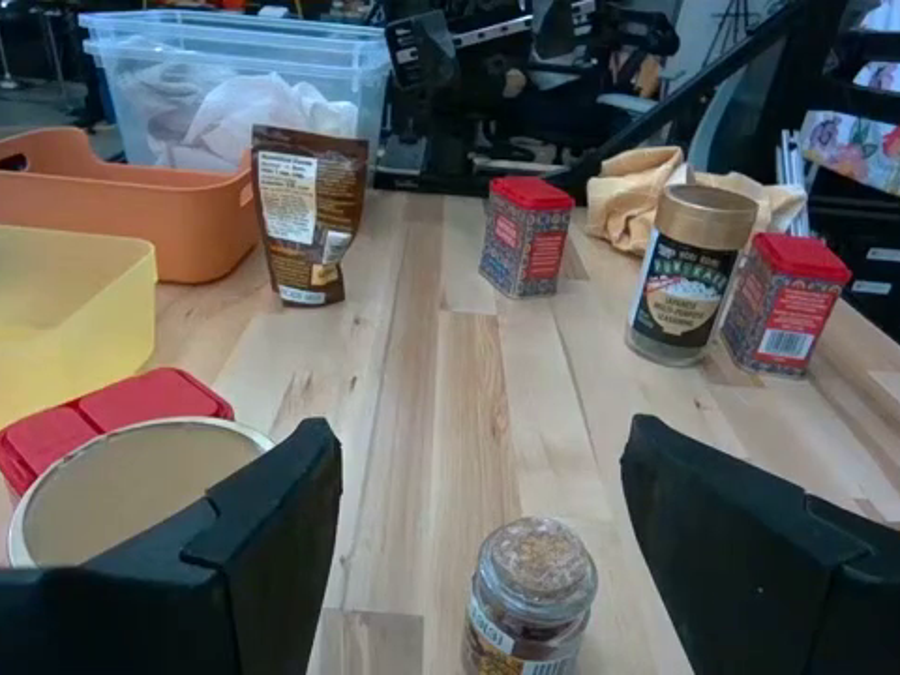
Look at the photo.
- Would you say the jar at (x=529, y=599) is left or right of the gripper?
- right
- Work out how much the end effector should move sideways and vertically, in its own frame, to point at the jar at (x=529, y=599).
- 0.023 meters to the right, 0.086 meters down
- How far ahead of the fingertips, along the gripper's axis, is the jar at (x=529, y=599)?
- approx. 0.056 meters
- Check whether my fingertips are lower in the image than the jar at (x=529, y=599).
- no
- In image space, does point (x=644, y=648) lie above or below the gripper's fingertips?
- below
